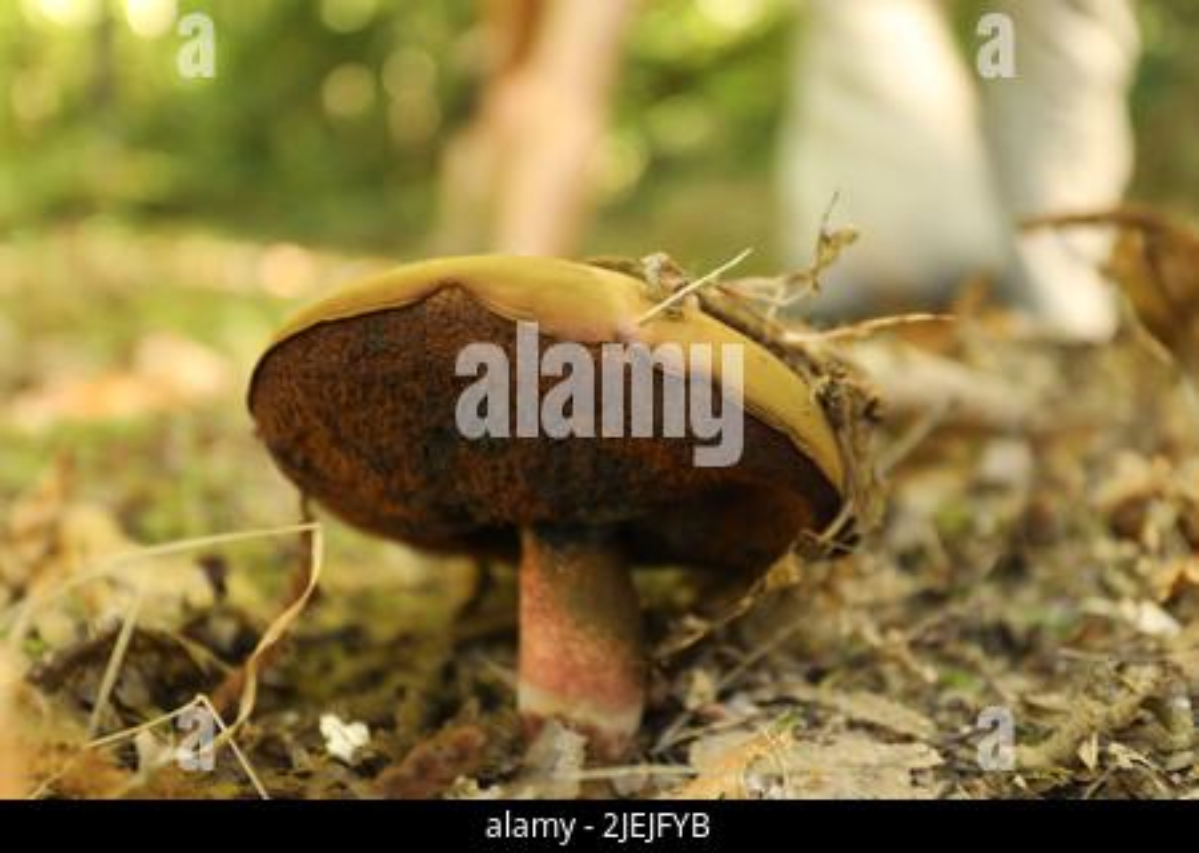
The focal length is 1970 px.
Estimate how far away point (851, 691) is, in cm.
38.1
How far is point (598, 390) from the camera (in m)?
0.320
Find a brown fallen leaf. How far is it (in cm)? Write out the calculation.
Position in the image: (808, 769)
Edge pixels: (694, 766), (936, 766)
Apparent size = 936 - 694 = 242 px
Physical size: about 4.2 cm
Distance = focal length * physical size / apparent size = 1970 * 4.2 / 242 = 34.2 cm
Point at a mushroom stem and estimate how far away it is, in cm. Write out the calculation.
Position in the image: (579, 638)
Edge pixels: (560, 529), (600, 758)
Apparent size = sqrt((600 - 560)^2 + (758 - 529)^2) = 232 px
Physical size: about 4.4 cm
Distance = focal length * physical size / apparent size = 1970 * 4.4 / 232 = 37.4 cm
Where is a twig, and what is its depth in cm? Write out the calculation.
Position in the image: (694, 286)
Edge pixels: (638, 323), (752, 249)
Apparent size = sqrt((752 - 638)^2 + (323 - 249)^2) = 136 px
Physical size: about 2.2 cm
Distance = focal length * physical size / apparent size = 1970 * 2.2 / 136 = 31.9 cm
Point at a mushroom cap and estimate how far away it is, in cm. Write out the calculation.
Position in the image: (483, 491)
Edge pixels: (254, 374), (845, 475)
Apparent size = sqrt((845 - 254)^2 + (475 - 374)^2) = 600 px
Physical size: about 10.5 cm
Distance = focal length * physical size / apparent size = 1970 * 10.5 / 600 = 34.5 cm
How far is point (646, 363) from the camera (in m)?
0.312
